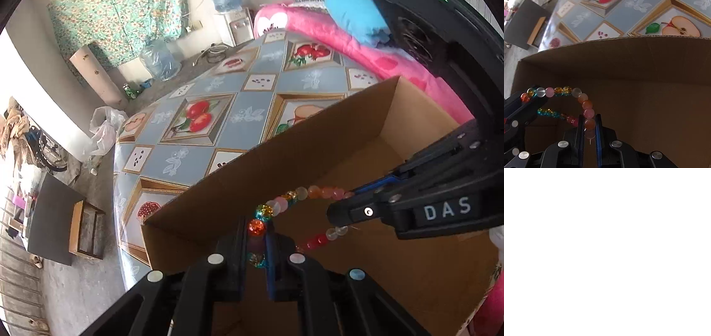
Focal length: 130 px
* **nearer to lens (the blue fruit-pattern cloth located at (640, 2) / the surface at (514, 9)):** The blue fruit-pattern cloth located at (640, 2)
* **the surface at (604, 167) distance from lens:** 6.3 cm
* **3D distance between the blue fruit-pattern cloth located at (640, 2) and the surface at (574, 160):** 31.2 cm
* **distance from camera to the surface at (672, 10):** 20.9 cm
* **depth at the surface at (537, 167):** 5.4 cm
* **the surface at (655, 1) camera distance:** 23.1 cm
